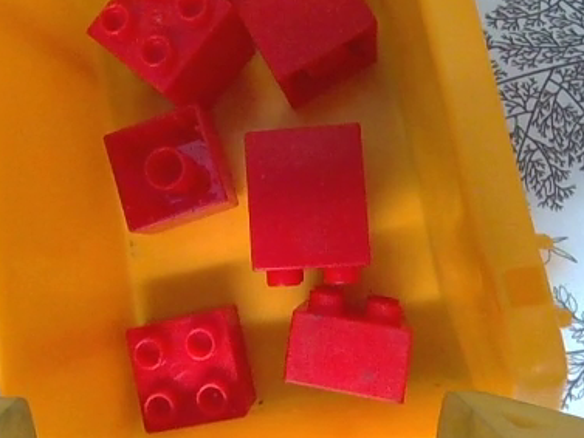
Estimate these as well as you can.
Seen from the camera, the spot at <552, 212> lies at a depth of 191 millimetres.
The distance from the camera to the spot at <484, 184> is 118 millimetres.
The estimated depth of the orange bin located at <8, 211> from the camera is 139 millimetres.
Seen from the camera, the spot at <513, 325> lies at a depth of 116 millimetres.
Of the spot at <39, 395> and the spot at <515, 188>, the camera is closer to the spot at <515, 188>.
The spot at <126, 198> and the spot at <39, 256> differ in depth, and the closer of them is the spot at <39, 256>.
